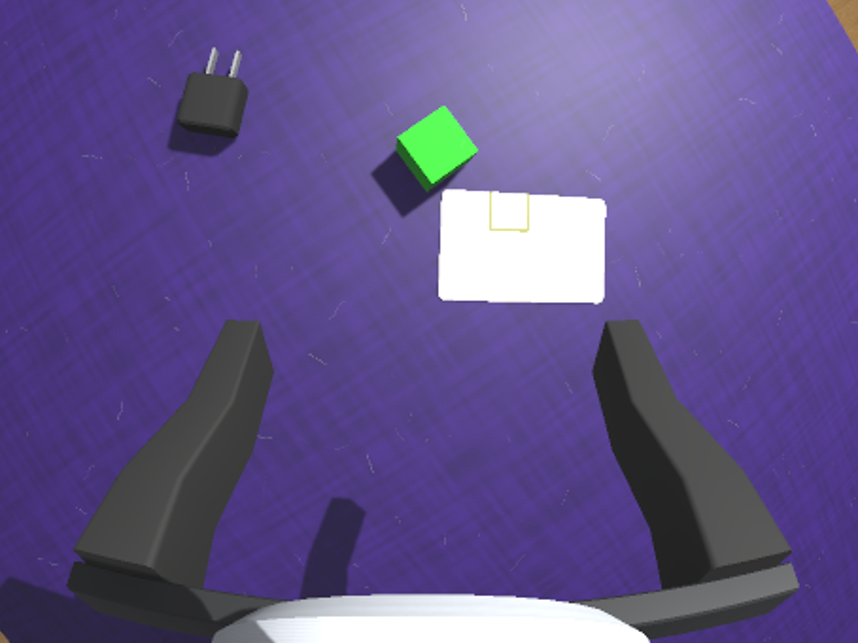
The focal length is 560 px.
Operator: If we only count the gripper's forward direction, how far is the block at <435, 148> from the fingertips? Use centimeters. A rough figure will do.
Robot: About 14 cm, forward only.
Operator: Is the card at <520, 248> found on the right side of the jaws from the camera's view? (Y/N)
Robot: Y.
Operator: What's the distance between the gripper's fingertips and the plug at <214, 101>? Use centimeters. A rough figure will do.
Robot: Around 18 cm, I'd say.
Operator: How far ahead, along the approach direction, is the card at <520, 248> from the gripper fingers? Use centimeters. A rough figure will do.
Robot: Something like 13 cm.
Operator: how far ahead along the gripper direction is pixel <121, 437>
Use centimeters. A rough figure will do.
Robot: Roughly 6 cm.
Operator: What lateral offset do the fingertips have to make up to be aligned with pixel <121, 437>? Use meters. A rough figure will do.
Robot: Approximately 0.16 m left.
